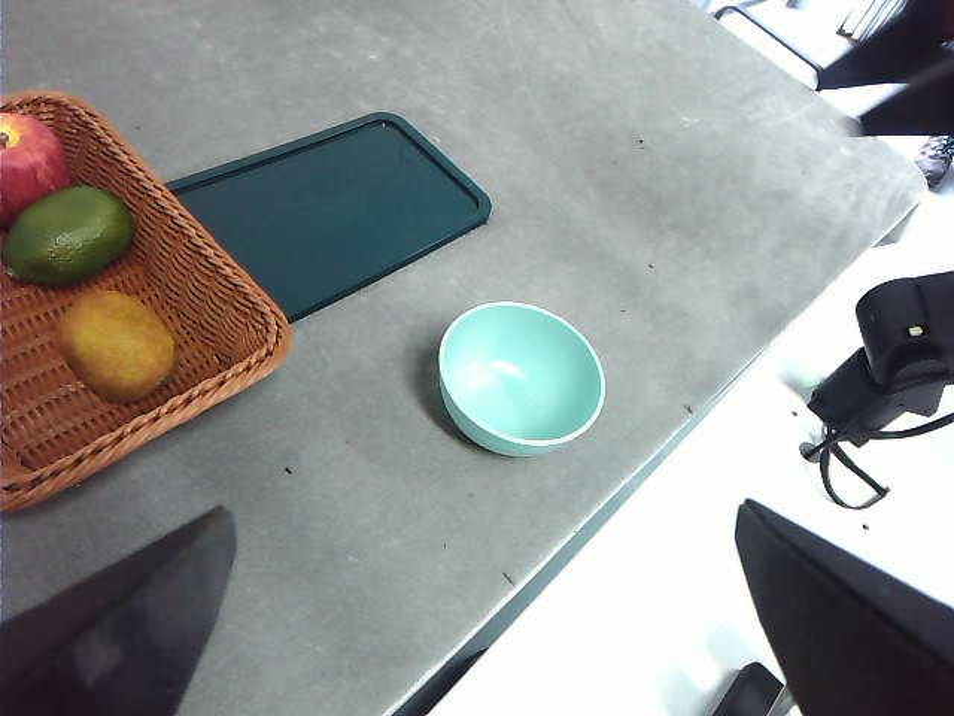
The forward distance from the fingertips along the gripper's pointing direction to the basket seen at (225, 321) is 0.325 meters.
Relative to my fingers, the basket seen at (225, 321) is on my left.
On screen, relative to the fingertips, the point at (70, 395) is higher.
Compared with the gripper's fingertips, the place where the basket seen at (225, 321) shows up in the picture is higher.
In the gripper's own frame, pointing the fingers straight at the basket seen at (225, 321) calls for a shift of 0.175 meters left and 0.063 meters down.
